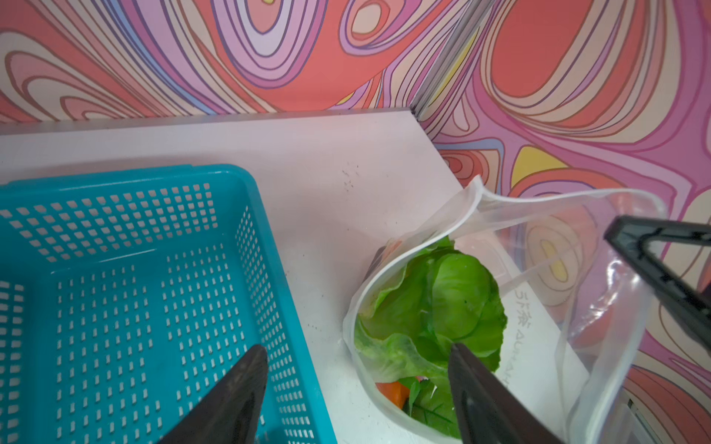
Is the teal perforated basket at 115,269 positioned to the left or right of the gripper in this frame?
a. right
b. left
b.
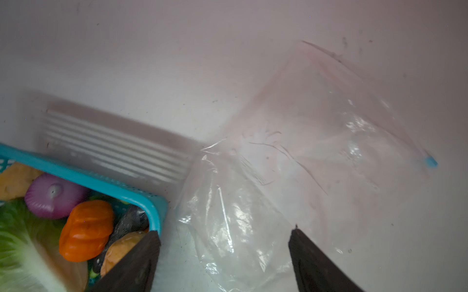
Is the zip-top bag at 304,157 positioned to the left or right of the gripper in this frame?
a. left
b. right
b.
